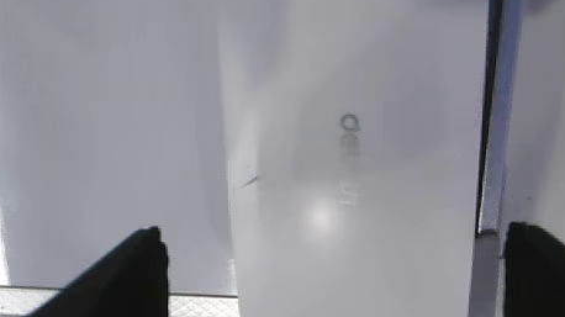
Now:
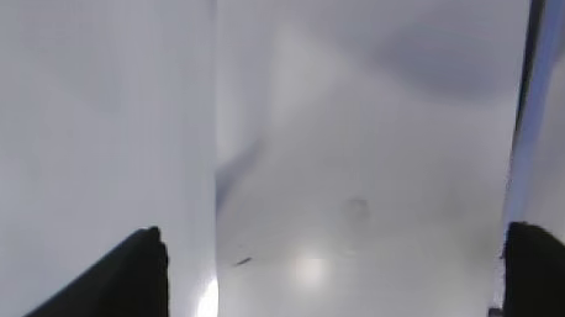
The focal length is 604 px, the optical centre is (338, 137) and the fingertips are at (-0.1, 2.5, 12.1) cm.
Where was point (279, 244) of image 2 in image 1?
[283, 166]
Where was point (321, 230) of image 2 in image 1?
[319, 151]
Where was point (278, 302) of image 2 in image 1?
[286, 222]
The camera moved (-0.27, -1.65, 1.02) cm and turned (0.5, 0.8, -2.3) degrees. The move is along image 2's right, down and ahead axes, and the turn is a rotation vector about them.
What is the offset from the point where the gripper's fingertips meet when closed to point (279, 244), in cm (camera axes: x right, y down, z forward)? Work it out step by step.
Same point in image 1: (283, 166)
Lens distortion: small
Without the rotation = (283, 166) rotated by (-0.5, -0.8, 2.3) degrees = (273, 169)
Parallax in y = 169 - 244 = -75 px
Pixels from centre = 169 - 137 = 32 px
Depth = (focal length · move down - pixels from centre · move ahead) / parallax = (604 · (-1.65) - 32 · 1.02) / (-75) = (-996.6 - 32.64) / (-75) = -1029.24 / (-75) = 13.7 cm
Right of the camera = (x - centre x) · depth / focal length = (279 - 338) · 13.7 / 604 = -1.3 cm
Down from the camera = (y - centre y) · depth / focal length = (244 - 137) · 13.7 / 604 = 2.4 cm
From the fingertips = (right, down, depth) - fingertips = (-1.3, 2.4, 13.7) - (-0.1, 2.5, 12.1) = (-1.2, -0.1, 1.6) cm
Is that point where the fingertips would close? no
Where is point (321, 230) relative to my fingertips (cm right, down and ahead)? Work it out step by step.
Same point in image 1: (319, 151)
Lens distortion: small
Without the rotation = (319, 151) rotated by (-0.5, -0.8, 2.3) degrees = (310, 155)
Parallax in y = 155 - 230 = -75 px
Pixels from centre = 155 - 137 = 18 px
Depth = (focal length · move down - pixels from centre · move ahead) / parallax = (604 · (-1.65) - 18 · 1.02) / (-75) = (-996.6 - 18.36) / (-75) = -1014.96 / (-75) = 13.5 cm
Right of the camera = (x - centre x) · depth / focal length = (321 - 338) · 13.5 / 604 = -0.4 cm
Down from the camera = (y - centre y) · depth / focal length = (230 - 137) · 13.5 / 604 = 2.1 cm
From the fingertips = (right, down, depth) - fingertips = (-0.4, 2.1, 13.5) - (-0.1, 2.5, 12.1) = (-0.3, -0.4, 1.4) cm
Is that point where the fingertips would close? no
